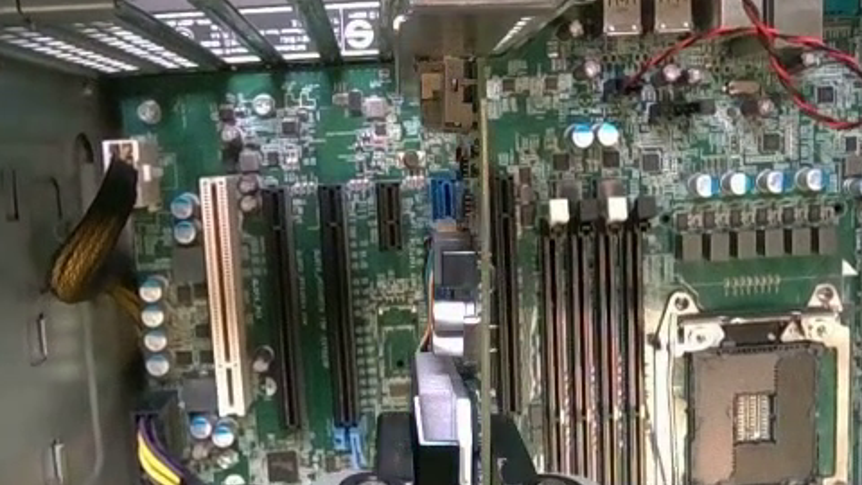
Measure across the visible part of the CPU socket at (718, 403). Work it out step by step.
True size ≈ 8.0 cm
Opposite edges: (646, 406), (851, 399)
Size in pixels = √((851 - 646)² + (406 - 399)²) = 205 px
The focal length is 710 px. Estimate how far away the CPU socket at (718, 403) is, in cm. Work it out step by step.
Depth = focal length × true size / size in pixels = 710 × 8.0 / 205 = 27.7 cm
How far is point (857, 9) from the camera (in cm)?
25.3
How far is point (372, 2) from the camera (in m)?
0.168
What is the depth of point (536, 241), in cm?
26.1
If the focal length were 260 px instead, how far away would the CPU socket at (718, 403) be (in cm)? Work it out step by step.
Depth = focal length × true size / size in pixels = 260 × 8.0 / 205 = 10.1 cm
